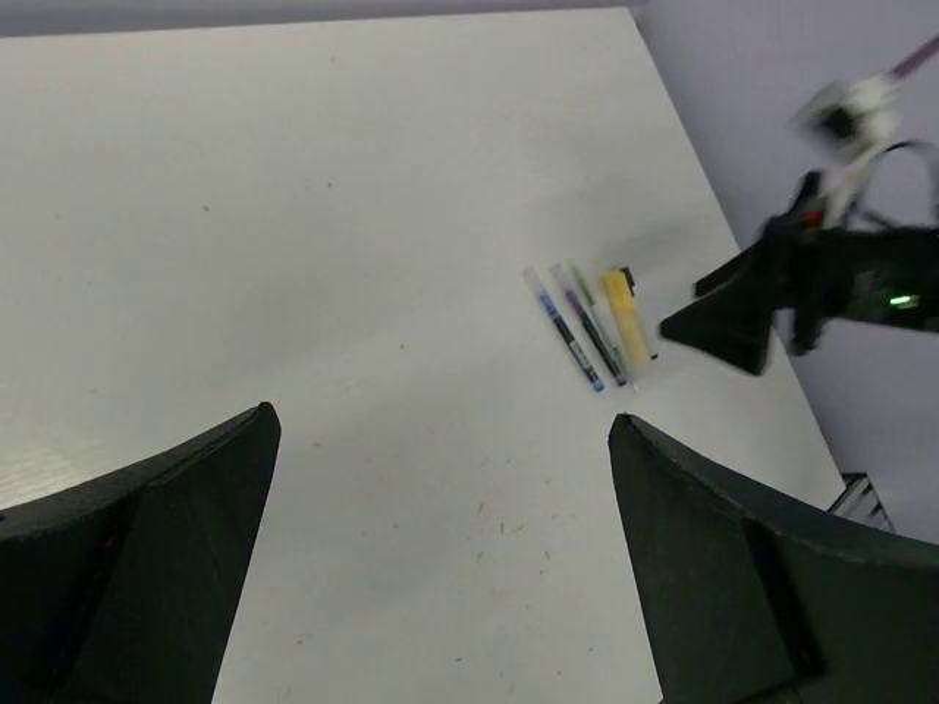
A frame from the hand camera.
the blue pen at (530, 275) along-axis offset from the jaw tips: 13.4 in
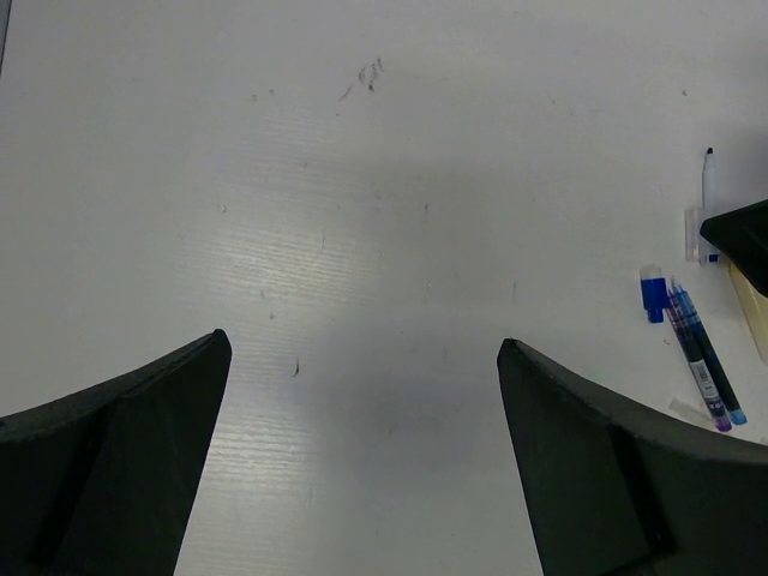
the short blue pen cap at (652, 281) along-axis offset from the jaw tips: 6.0 in
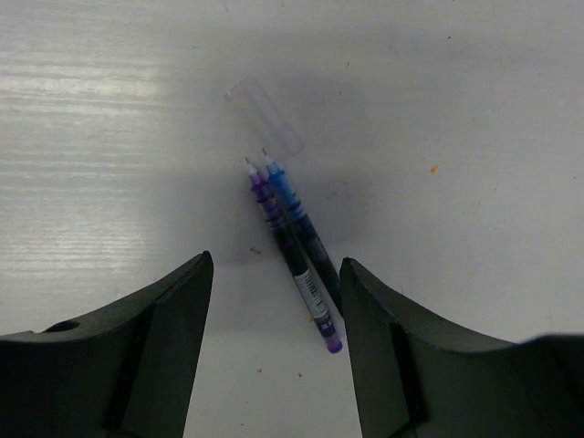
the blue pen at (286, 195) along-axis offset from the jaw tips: 1.5 in
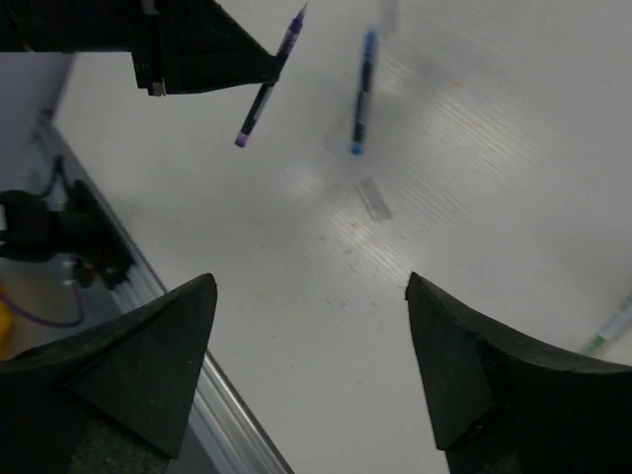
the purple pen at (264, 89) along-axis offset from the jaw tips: 7.9 in
